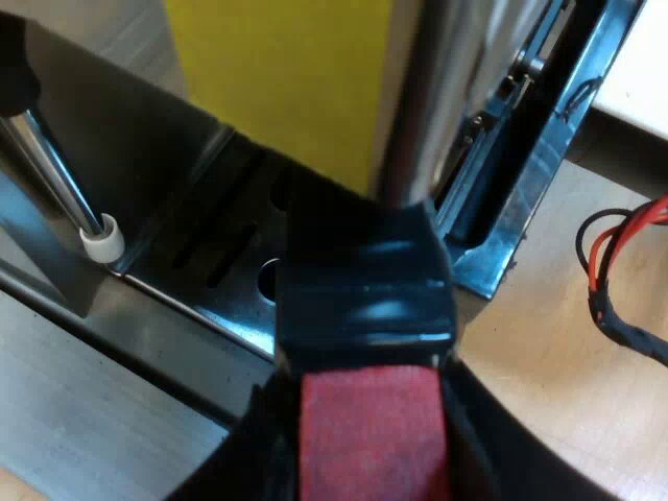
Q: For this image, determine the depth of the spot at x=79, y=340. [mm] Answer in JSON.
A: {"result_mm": 245}
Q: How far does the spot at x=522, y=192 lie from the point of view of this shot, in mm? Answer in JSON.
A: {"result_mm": 125}
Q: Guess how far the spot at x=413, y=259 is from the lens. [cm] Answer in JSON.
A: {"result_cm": 9.3}
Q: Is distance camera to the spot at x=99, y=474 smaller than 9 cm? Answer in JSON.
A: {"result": false}
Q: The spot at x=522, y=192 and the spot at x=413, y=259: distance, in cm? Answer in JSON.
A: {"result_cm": 4.2}
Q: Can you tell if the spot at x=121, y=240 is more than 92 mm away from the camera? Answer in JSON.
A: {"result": true}
